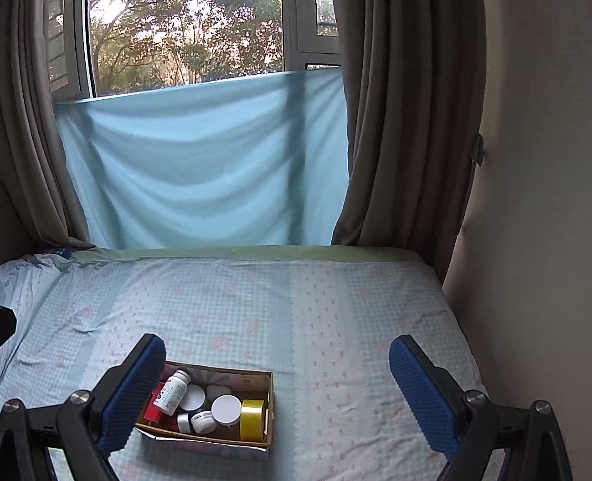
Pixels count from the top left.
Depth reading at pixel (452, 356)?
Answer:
631 millimeters
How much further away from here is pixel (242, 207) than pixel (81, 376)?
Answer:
628 millimeters
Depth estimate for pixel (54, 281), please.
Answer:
809 millimeters
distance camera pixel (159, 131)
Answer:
957 millimeters
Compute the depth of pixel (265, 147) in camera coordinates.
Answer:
1026 millimeters
